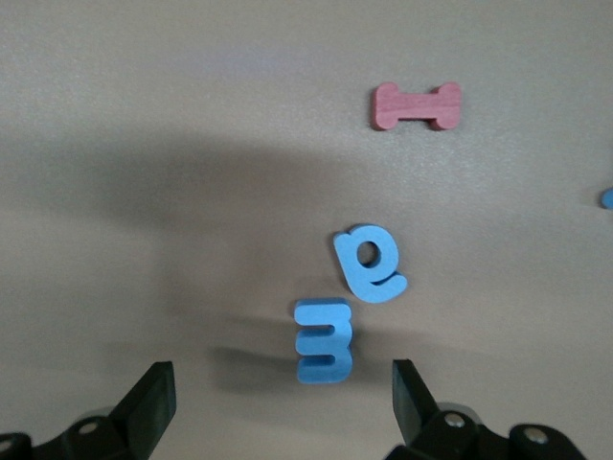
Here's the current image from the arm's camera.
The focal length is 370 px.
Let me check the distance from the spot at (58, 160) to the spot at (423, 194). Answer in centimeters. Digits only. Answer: 14.9
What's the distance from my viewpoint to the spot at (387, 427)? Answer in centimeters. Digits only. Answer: 17.2
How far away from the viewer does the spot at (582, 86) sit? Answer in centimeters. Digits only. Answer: 14.6
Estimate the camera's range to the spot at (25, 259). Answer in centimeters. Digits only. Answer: 15.5
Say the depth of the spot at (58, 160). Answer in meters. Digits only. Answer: 0.149
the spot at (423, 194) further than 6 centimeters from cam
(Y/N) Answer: Y
